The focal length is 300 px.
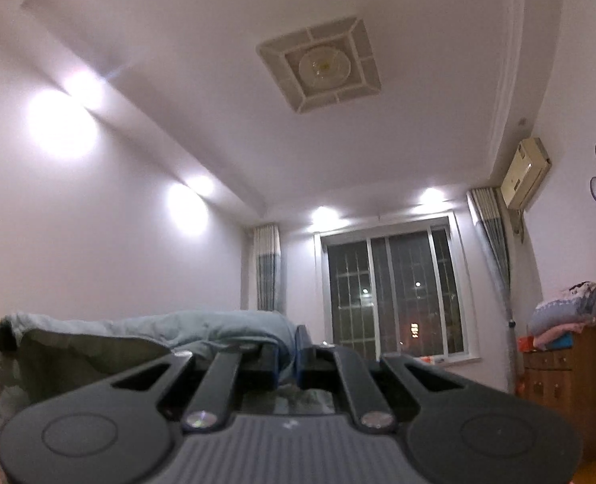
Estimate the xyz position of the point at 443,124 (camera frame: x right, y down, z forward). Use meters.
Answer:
(1.056, -0.872, 1.866)

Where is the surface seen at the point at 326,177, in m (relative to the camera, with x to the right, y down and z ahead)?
(0.240, -0.556, 2.497)

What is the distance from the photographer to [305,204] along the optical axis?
2846 millimetres

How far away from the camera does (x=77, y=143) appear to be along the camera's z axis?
143.4 centimetres

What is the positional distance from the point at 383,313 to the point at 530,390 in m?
1.54

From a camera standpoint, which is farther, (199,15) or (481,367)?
(481,367)

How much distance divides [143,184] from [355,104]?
5.229 feet

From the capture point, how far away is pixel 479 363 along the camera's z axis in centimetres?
200.5

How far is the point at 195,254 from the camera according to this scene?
238.0 cm

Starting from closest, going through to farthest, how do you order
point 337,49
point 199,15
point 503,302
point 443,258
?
point 199,15 < point 337,49 < point 503,302 < point 443,258

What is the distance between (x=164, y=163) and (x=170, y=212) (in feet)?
1.33

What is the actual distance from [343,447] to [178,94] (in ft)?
6.72

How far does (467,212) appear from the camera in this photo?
250.0 centimetres

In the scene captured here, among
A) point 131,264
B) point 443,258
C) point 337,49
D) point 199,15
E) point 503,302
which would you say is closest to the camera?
point 199,15

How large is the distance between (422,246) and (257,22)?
2.34 meters

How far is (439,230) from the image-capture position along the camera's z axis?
8.769 feet

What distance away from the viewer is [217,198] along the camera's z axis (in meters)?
2.63

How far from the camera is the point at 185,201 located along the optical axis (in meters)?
2.38

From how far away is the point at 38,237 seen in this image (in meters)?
1.14

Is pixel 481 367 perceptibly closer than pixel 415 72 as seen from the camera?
No

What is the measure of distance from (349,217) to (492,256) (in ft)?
4.74

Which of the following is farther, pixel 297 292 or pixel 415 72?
pixel 297 292

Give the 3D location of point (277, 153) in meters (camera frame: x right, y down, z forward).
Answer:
(-0.157, -0.693, 2.244)
